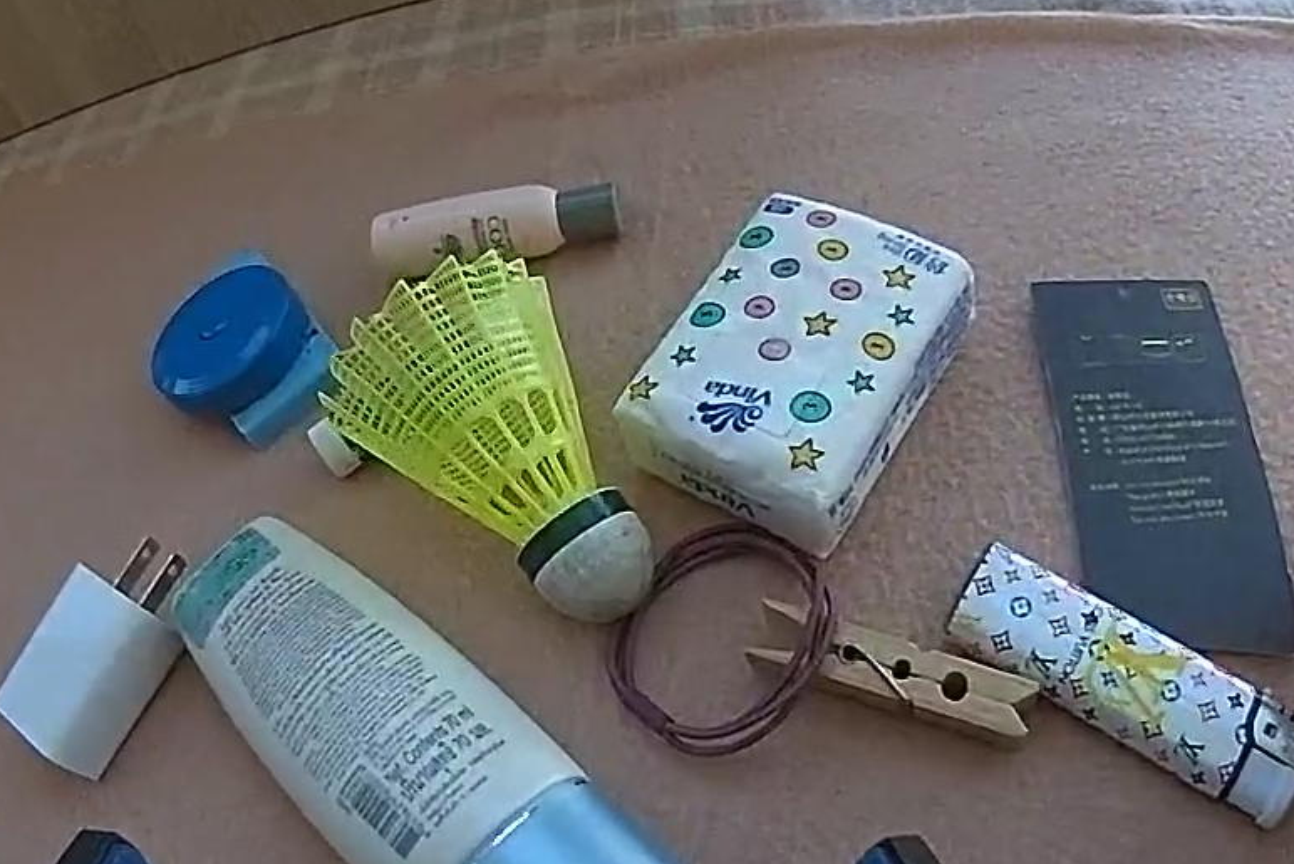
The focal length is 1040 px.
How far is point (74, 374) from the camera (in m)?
0.34
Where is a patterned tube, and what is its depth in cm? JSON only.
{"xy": [1229, 739], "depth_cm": 15.8}
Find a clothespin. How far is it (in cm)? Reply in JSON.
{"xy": [885, 671], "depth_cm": 18.8}
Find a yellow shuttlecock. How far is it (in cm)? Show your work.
Position in the image: (456, 383)
Endpoints: (381, 308), (636, 513)
Size in pixels = √((636 − 381)² + (513 − 308)²) = 327 px
True size ≈ 7.0 cm
Depth = focal length × true size ÷ size in pixels = 1040 × 7.0 ÷ 327 = 22.3 cm
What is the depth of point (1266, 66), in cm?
22.4
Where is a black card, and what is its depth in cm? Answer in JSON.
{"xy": [1155, 428], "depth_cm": 19.7}
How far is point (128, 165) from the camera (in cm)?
39.9
